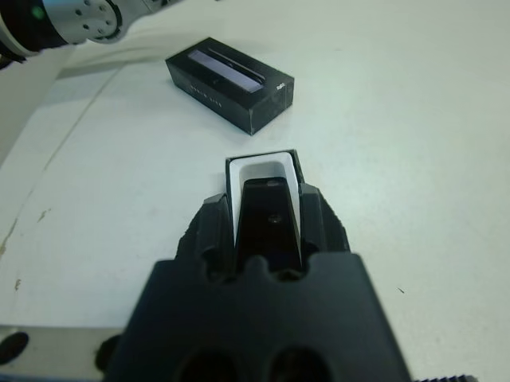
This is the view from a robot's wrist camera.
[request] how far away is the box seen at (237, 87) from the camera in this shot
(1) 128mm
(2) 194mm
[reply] 2
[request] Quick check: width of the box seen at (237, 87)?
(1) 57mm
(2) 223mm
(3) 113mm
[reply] 1
